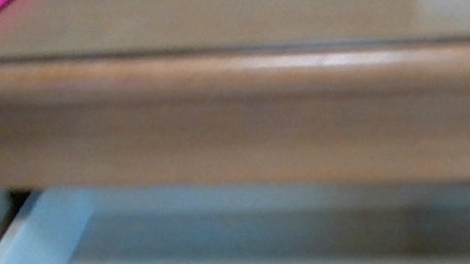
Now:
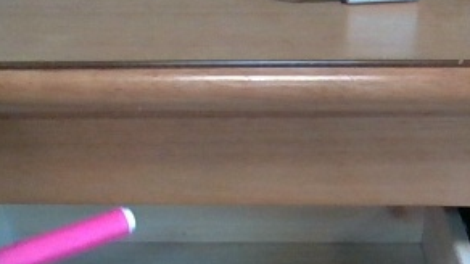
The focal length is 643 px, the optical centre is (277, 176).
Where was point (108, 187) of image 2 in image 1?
[184, 168]
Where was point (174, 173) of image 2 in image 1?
[248, 154]
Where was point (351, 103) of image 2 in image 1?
[428, 82]
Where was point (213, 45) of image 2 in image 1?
[283, 25]
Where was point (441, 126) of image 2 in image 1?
out of view
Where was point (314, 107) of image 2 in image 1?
[390, 86]
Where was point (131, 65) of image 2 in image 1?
[202, 51]
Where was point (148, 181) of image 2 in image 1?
[223, 162]
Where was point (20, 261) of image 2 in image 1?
moved
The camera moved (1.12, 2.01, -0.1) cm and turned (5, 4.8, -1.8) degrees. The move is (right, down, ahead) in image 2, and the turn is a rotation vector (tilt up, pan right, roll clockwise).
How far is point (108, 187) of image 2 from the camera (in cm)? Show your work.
Same point in image 1: (184, 168)
Lens distortion: small
Corrected for the turn = (184, 168) rotated by (-5, -4.8, 1.8) degrees = (127, 221)
Disparity in y = 221 - 187 = 34 px
Pixels from centre = 221 - 176 = 45 px
Depth = (focal length * move down - pixels from centre * move ahead) / disparity = (643 * 2.01 - 45 * (-0.1)) / 34 = (1292.43 - (-4.5)) / 34 = 1296.93 / 34 = 38.1 cm
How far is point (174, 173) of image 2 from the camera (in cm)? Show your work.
Same point in image 1: (248, 154)
Lens distortion: small
Corrected for the turn = (248, 154) rotated by (-5, -4.8, 1.8) degrees = (193, 208)
Disparity in y = 208 - 173 = 35 px
Pixels from centre = 208 - 176 = 32 px
Depth = (focal length * move down - pixels from centre * move ahead) / disparity = (643 * 2.01 - 32 * (-0.1)) / 35 = (1292.43 - (-3.2)) / 35 = 1295.63 / 35 = 37.0 cm
